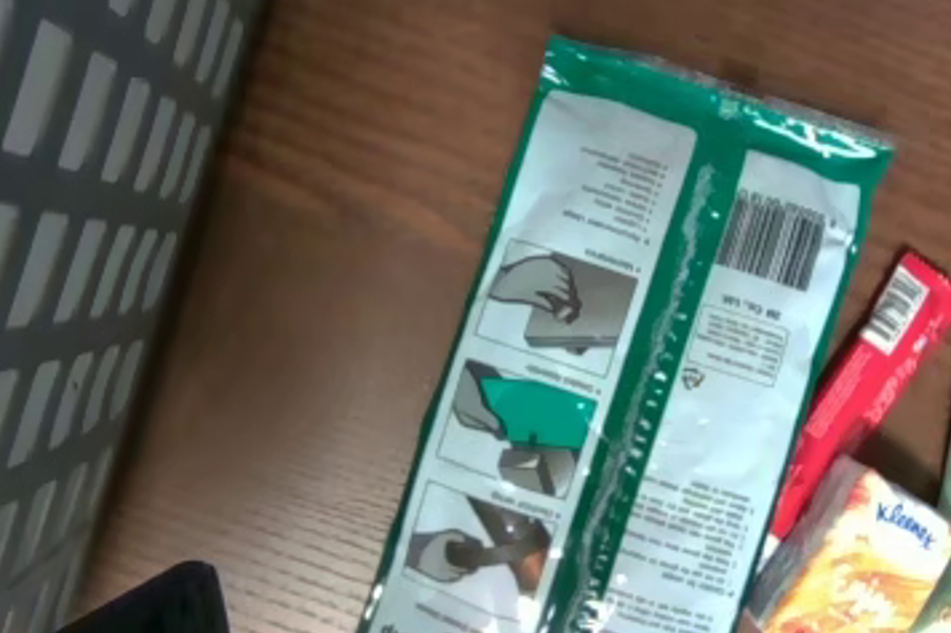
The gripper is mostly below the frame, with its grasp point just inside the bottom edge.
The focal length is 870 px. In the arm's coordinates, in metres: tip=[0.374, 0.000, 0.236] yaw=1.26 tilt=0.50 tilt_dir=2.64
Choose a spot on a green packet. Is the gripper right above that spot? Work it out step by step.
Green packet: pixel (679, 225)
Where the gripper would land: (524, 414)
Offset right in the picture: about 0.056 m
Offset up in the picture: about 0.071 m
Picture right, in the arm's axes = (cos(yaw), sin(yaw)) = (cos(1.26), sin(1.26)) = (0.306, 0.952)
Picture up, in the arm's axes = (-sin(yaw), cos(yaw)) = (-0.952, 0.306)
Move = offset right * picture right + offset up * picture up = 0.056 * (0.306, 0.952) + 0.071 * (-0.952, 0.306) = (-0.050, 0.075) m
Goal = tip + move = (0.374, 0.000) + (-0.050, 0.075) = (0.324, 0.075) m
Distance to move = sqrt((-0.050)^2 + 0.075^2) = 0.090 m
Lined up (within 0.02 m)? 0.090 >= 0.02, so no
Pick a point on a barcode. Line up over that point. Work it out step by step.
Barcode: pixel (776, 233)
Where the gripper would land: (524, 414)
Offset right in the picture: about 0.092 m
Offset up in the picture: about 0.069 m
Picture right, in the arm's axes = (cos(yaw), sin(yaw)) = (cos(1.26), sin(1.26)) = (0.306, 0.952)
Picture up, in the arm's axes = (-sin(yaw), cos(yaw)) = (-0.952, 0.306)
Move = offset right * picture right + offset up * picture up = 0.092 * (0.306, 0.952) + 0.069 * (-0.952, 0.306) = (-0.038, 0.109) m
Goal = tip + move = (0.374, 0.000) + (-0.038, 0.109) = (0.336, 0.109) m
Distance to move = sqrt((-0.038)^2 + 0.109^2) = 0.115 m
Lined up to begin with (within 0.02 m)? 0.115 >= 0.02, so no
